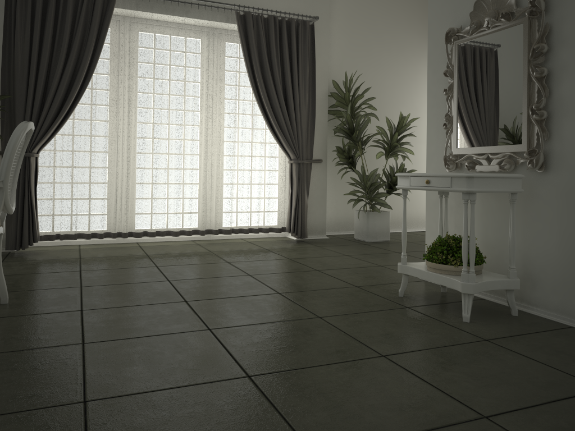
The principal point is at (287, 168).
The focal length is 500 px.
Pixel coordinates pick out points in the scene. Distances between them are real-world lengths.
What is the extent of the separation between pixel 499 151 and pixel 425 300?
1.04 meters

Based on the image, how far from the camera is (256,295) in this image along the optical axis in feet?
10.5

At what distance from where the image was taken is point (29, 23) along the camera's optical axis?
4.66 metres

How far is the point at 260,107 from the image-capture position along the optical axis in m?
5.56

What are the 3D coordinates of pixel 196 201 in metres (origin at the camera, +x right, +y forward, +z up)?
(-1.01, 5.50, -0.36)

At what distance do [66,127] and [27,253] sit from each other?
1270 mm

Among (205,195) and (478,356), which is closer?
(478,356)

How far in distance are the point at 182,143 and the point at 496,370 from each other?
404cm

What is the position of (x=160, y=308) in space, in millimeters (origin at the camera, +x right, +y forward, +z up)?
(-733, 2856, -805)

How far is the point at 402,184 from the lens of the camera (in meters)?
3.19

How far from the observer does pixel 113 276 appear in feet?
12.2

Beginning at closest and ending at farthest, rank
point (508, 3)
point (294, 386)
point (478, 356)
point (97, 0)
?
point (294, 386) → point (478, 356) → point (508, 3) → point (97, 0)

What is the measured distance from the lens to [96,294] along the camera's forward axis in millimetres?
3161

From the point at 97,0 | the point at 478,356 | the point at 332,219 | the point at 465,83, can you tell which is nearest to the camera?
the point at 478,356

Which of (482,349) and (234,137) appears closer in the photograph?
(482,349)

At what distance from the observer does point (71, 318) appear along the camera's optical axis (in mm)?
2634

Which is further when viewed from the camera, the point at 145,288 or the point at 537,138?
the point at 145,288

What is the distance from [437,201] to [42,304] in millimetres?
2711

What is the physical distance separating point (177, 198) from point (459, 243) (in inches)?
127

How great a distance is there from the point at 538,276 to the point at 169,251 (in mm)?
3334

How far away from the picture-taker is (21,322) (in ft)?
8.38

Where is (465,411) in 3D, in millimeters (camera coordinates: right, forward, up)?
(595, 1653, -811)

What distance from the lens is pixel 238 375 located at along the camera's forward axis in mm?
1925
